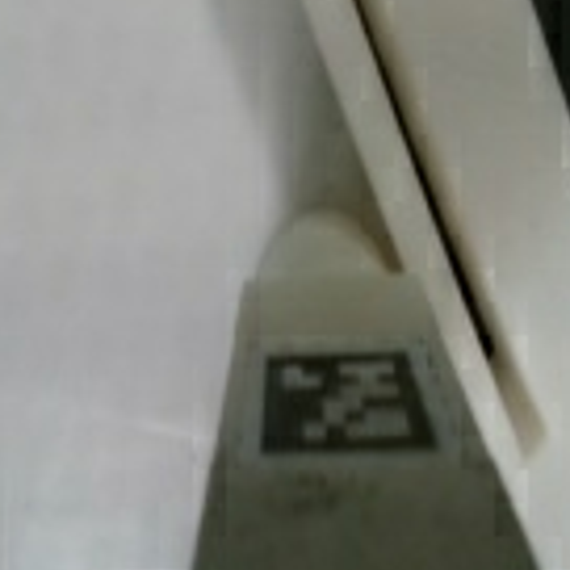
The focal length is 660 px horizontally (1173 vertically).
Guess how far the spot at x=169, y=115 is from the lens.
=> About 13.8 cm.
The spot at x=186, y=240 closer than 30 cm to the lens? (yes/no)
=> yes
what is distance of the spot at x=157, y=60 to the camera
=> It's about 13.7 cm away.
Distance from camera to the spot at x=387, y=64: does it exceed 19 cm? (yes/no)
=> no
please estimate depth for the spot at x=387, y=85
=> I'd estimate 11.5 cm.
